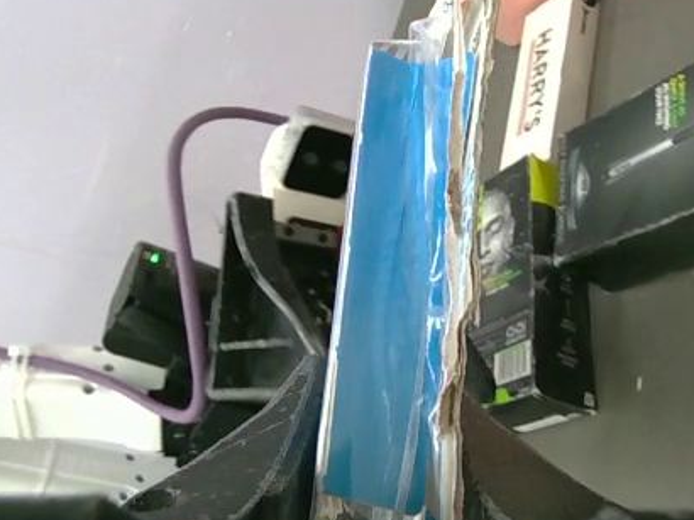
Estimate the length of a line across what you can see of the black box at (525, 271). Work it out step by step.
Physical size ≈ 18.4 cm
Endpoints: (518, 164), (537, 427)
Apparent size = sqrt((537 - 518)^2 + (427 - 164)^2) = 264 px
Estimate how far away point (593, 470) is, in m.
0.399
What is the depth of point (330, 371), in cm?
10.2
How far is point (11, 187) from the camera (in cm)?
77.4
